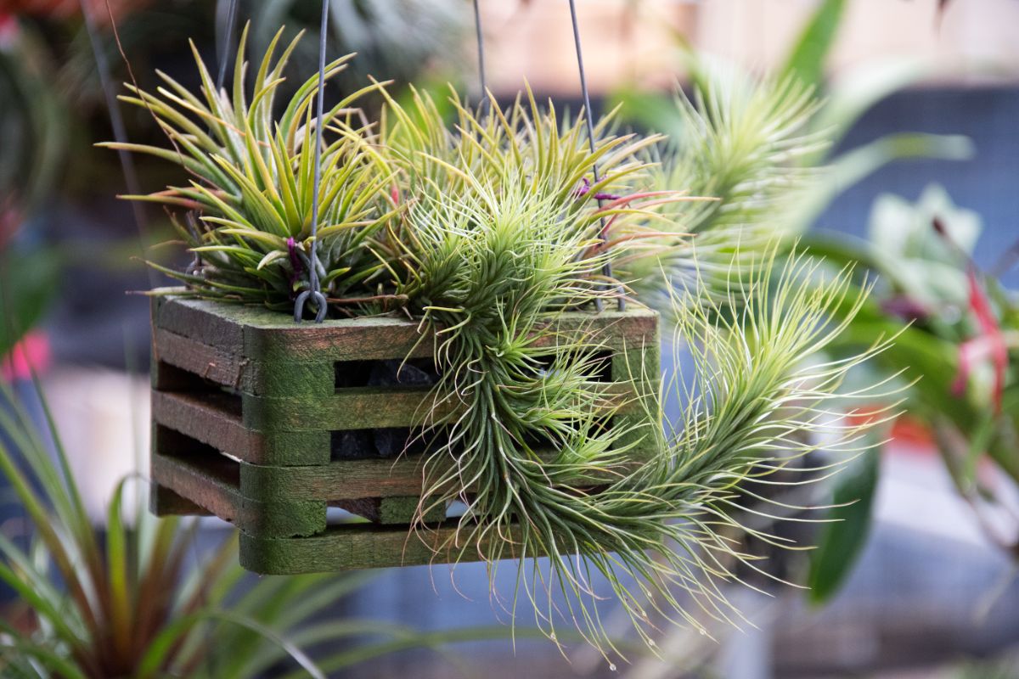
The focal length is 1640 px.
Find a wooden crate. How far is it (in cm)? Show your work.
Position in the image: (306, 418)
Opposite edges: (152, 450), (653, 389)
Apparent size = √((653 − 152)² + (450 − 389)²) = 505 px
True size ≈ 17.9 cm
Distance = focal length × true size / apparent size = 1640 × 17.9 / 505 = 58.1 cm
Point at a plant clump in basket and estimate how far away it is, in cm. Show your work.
Position in the image: (505, 305)
Opposite edges: (163, 80), (768, 537)
Apparent size = √((768 − 163)² + (537 − 80)²) = 758 px
True size ≈ 27.3 cm
Distance = focal length × true size / apparent size = 1640 × 27.3 / 758 = 59.1 cm
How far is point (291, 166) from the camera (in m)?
0.574
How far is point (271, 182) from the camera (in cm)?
57.2
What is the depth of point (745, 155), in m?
0.727
